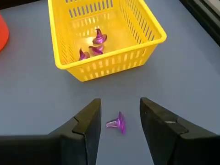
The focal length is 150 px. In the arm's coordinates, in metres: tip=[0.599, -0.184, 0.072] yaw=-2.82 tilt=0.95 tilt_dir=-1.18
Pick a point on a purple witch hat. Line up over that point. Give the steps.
Purple witch hat: at (117, 123)
Going straight down, the gripper lands at: (120, 131)
Offset right in the picture ≈ -0.003 m
Offset up in the picture ≈ 0.009 m
Picture right, in the arm's axes = (cos(yaw), sin(yaw)) = (cos(-2.82), sin(-2.82)) = (-0.949, -0.316)
Picture up, in the arm's axes = (-sin(yaw), cos(yaw)) = (0.316, -0.949)
Move = offset right × picture right + offset up × picture up = -0.003 × (-0.949, -0.316) + 0.009 × (0.316, -0.949) = (0.006, -0.008) m
Target = tip + move = (0.599, -0.184) + (0.006, -0.008) = (0.605, -0.192) m
Length of the move = √(0.006² + (-0.008)²) = 0.010 m
Already lined up (within 0.02 m)? 0.010 < 0.02, so yes
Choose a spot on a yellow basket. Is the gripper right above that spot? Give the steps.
Yellow basket: at (106, 39)
Going straight down, the gripper lands at: (120, 131)
Offset right in the picture ≈ -0.013 m
Offset up in the picture ≈ 0.134 m
Picture right, in the arm's axes = (cos(yaw), sin(yaw)) = (cos(-2.82), sin(-2.82)) = (-0.949, -0.316)
Picture up, in the arm's axes = (-sin(yaw), cos(yaw)) = (0.316, -0.949)
Move = offset right × picture right + offset up × picture up = -0.013 × (-0.949, -0.316) + 0.134 × (0.316, -0.949) = (0.055, -0.123) m
Target = tip + move = (0.599, -0.184) + (0.055, -0.123) = (0.654, -0.307) m
Length of the move = √(0.055² + (-0.123)²) = 0.135 m
Lined up (within 0.02 m)? 0.135 ≥ 0.02, so no
